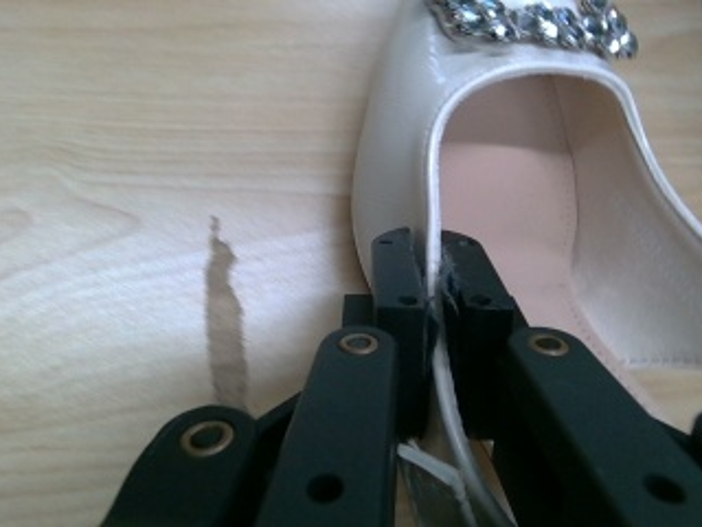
**Question:** Let me know whether the shoe at (523, 207) is farther from the camera than 300 millimeters.
**Answer:** no

**Question:** Next, the distance between pixel (126, 422) and the shoe at (523, 207).
**Answer:** 133 millimeters

**Question:** distance from camera to pixel (99, 157)?
**Answer:** 129 millimeters

